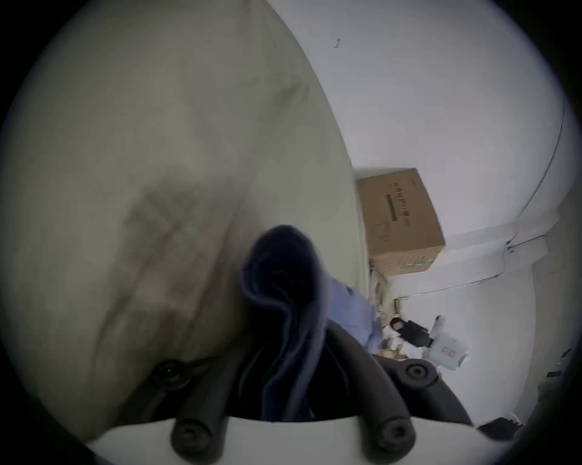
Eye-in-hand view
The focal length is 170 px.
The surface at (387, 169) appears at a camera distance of 1059 millimeters.
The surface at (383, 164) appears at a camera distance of 1021 millimeters.
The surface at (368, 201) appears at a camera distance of 1067 millimeters.
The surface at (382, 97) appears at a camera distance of 616 millimeters.
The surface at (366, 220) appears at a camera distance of 1014 millimeters.
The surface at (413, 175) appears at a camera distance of 978 millimeters.
